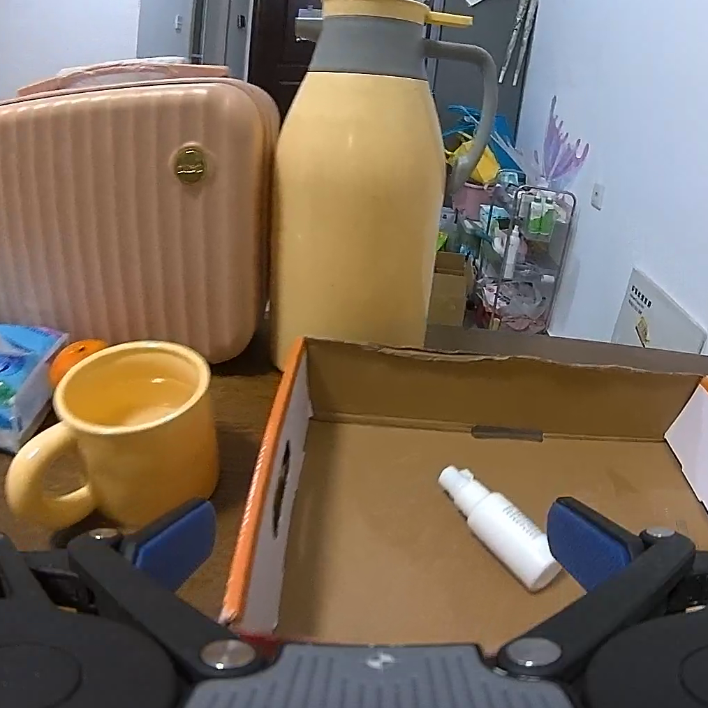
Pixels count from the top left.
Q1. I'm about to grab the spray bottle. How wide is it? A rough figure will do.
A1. 1 in

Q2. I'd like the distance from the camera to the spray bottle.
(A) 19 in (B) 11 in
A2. B

